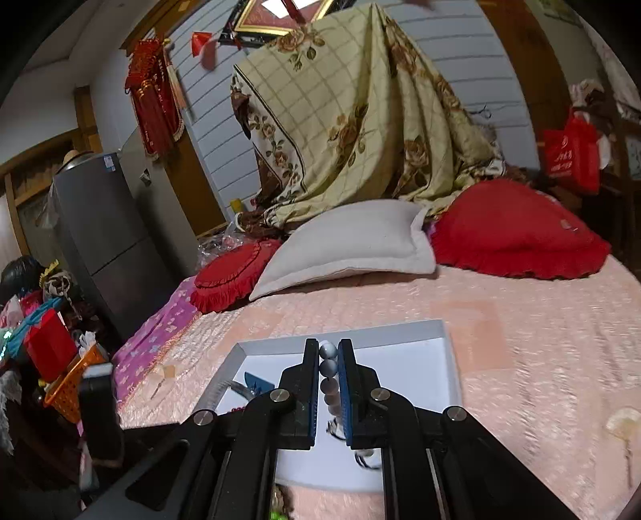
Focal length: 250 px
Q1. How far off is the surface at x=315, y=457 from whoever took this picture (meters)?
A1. It's roughly 0.216 m from the lens.

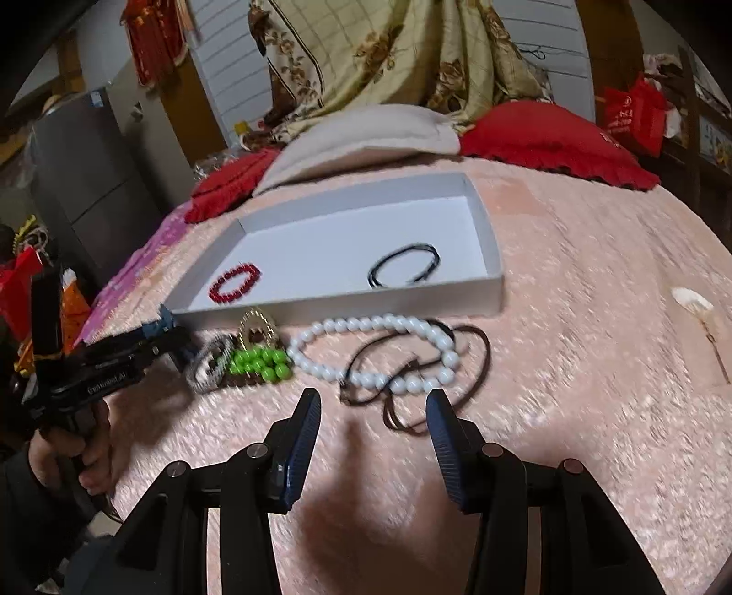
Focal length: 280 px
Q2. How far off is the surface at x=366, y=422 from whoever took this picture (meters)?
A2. It's roughly 0.149 m from the lens.

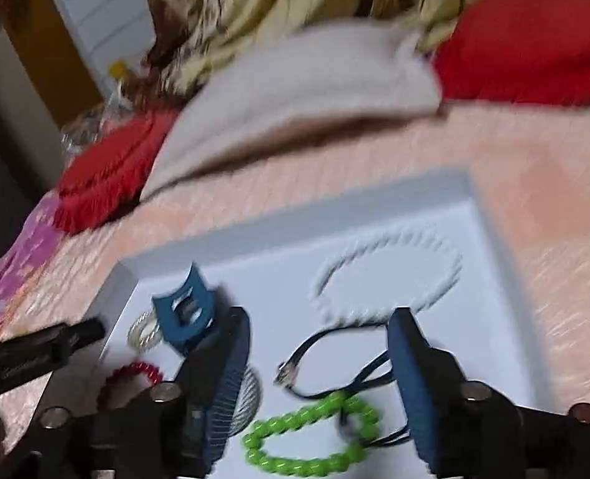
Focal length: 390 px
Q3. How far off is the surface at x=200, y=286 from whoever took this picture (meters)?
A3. It's roughly 0.272 m from the lens.

